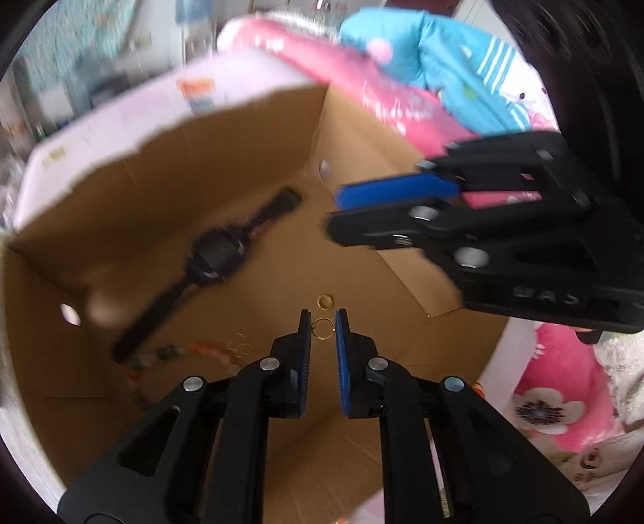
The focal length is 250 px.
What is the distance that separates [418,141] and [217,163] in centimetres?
29.0

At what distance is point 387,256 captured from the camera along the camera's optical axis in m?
0.23

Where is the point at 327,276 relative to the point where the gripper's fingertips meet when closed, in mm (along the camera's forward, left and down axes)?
(85, -3, -18)

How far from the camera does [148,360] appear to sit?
147 mm

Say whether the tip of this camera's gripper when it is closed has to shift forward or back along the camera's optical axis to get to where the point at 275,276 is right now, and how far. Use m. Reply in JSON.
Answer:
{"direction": "forward", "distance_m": 0.074}

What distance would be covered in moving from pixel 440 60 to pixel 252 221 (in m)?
0.46

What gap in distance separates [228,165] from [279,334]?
0.457 feet

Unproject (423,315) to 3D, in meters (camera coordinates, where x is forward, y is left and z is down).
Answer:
(0.220, -0.095, 0.055)

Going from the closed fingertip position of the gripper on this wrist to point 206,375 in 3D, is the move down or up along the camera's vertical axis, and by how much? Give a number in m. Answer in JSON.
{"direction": "down", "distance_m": 0.054}

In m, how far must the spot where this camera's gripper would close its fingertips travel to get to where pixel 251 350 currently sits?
0.08

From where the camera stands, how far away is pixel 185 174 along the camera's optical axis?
6.03 inches

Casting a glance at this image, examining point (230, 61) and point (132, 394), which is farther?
point (230, 61)

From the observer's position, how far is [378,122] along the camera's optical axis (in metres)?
0.15

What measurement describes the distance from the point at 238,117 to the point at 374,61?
0.48m

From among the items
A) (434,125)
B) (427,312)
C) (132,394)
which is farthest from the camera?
(434,125)

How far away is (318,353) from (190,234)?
0.497 ft

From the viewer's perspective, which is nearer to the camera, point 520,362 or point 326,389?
point 326,389

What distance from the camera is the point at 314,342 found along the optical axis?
0.618 ft

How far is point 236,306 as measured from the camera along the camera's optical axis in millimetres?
186

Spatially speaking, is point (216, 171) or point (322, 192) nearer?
point (216, 171)

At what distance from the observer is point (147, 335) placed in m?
0.15

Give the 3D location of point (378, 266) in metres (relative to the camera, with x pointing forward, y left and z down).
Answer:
(0.231, -0.052, 0.008)

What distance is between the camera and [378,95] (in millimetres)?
340

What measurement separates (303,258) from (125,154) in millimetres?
165

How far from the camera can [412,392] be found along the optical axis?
62mm

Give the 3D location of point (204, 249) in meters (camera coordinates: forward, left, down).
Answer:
(0.184, 0.097, -0.007)

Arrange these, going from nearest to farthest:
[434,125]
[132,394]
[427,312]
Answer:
[132,394] → [427,312] → [434,125]
